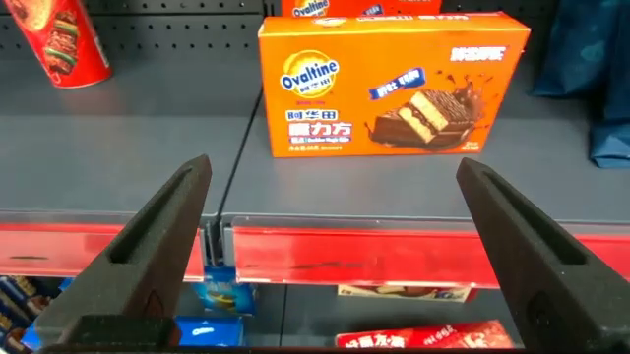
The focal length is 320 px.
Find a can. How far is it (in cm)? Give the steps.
Location: (64, 39)
Edges: (34, 49), (90, 21)
Span in pixels = √((90 − 34)² + (49 − 21)²) = 63 px
Real span ≈ 6.5 cm
Depth = focal length × real span ÷ span in pixels = 320 × 6.5 ÷ 63 = 33.0 cm
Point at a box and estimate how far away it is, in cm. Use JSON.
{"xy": [388, 84], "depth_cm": 23.1}
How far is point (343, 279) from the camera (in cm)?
22.8
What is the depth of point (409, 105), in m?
0.242
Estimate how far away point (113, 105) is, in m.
0.348
